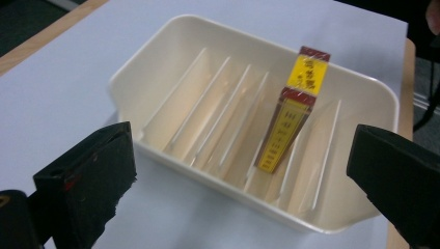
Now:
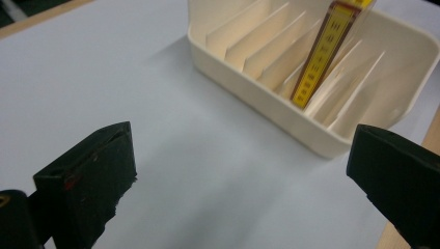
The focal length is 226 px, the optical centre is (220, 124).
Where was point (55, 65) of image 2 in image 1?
out of view
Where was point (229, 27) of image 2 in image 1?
[168, 105]
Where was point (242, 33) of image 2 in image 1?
[185, 101]
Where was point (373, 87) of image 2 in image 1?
[335, 129]
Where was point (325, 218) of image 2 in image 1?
out of view
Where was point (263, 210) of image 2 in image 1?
out of view
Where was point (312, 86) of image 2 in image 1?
[276, 158]
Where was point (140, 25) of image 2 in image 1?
[62, 103]
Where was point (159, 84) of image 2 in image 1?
hidden
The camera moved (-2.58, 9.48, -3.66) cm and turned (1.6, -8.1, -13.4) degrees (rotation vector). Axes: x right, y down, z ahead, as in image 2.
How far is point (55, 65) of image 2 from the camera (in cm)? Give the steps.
Match in image 1: out of view, so can't triangulate
Estimated depth ≈ 29.5 cm
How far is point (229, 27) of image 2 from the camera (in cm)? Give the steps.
Match in image 1: (168, 105)
Lens distortion: small
Without the rotation = (168, 105) rotated by (-1.6, 8.1, 13.4) degrees = (206, 104)
Parallax in y = 104 - 27 = 77 px
Pixels from centre = 104 - 124 = -20 px
Depth = (focal length * move down - pixels from centre * move ahead) / parallax = (226 * 9.48 - (-20) * (-3.66)) / 77 = (2142.48 - 73.2) / 77 = 2069.28 / 77 = 26.9 cm
